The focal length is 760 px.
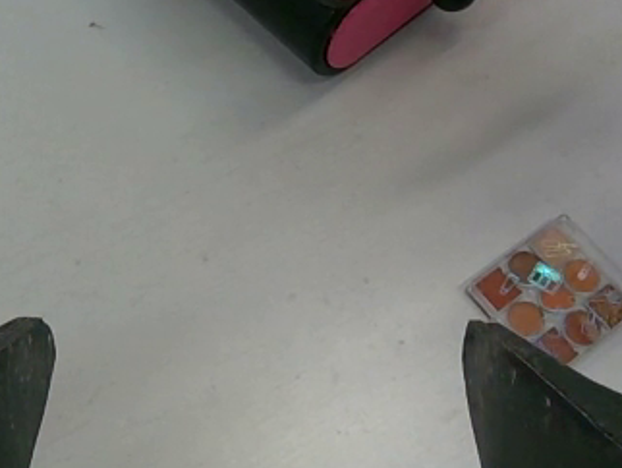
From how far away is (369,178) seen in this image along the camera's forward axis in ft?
1.442

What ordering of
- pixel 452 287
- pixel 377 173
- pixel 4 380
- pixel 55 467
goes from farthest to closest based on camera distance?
pixel 377 173 → pixel 452 287 → pixel 55 467 → pixel 4 380

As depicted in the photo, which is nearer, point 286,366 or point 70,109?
point 286,366

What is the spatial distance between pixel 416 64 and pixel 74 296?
0.247 m

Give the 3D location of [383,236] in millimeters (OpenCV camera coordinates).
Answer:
(40, 2, 424)

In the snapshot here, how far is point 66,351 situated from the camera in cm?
39.3

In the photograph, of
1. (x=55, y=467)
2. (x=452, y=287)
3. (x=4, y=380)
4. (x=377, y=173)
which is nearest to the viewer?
(x=4, y=380)

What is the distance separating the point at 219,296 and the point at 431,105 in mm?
174

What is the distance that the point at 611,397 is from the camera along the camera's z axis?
0.337 feet

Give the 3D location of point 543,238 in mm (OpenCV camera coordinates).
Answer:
(128, 3, 422)

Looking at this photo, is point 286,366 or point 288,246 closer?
point 286,366

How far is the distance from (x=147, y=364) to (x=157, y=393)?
0.016 meters

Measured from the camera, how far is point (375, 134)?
452 millimetres

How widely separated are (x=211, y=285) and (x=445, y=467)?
0.501 feet

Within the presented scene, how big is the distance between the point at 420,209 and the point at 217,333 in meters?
0.133

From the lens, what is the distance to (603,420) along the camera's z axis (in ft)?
0.306

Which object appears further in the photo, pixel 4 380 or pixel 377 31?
pixel 377 31

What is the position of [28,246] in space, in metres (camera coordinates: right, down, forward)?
(-0.158, 0.007, 0.417)

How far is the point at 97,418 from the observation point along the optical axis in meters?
0.378

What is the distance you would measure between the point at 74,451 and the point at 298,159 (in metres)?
0.201

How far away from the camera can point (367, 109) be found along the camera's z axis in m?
0.460

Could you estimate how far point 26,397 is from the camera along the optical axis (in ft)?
0.441

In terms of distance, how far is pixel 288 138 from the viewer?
1.478 ft
